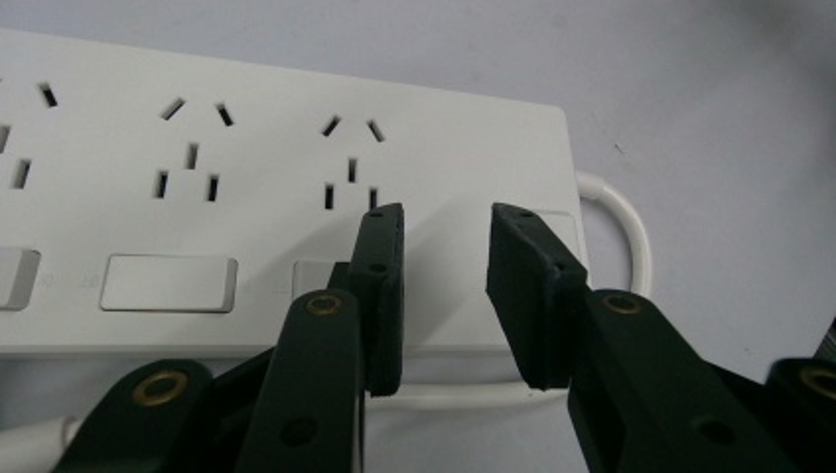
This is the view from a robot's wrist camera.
What distance separates the strip at (245, 186) from the camera in cm?

11.7

What would you say the width of the rocker switch at (168, 284) is in cm?

1.3

Checking: how far is the rocker switch at (168, 284) from my camera right now in cm?

10.4

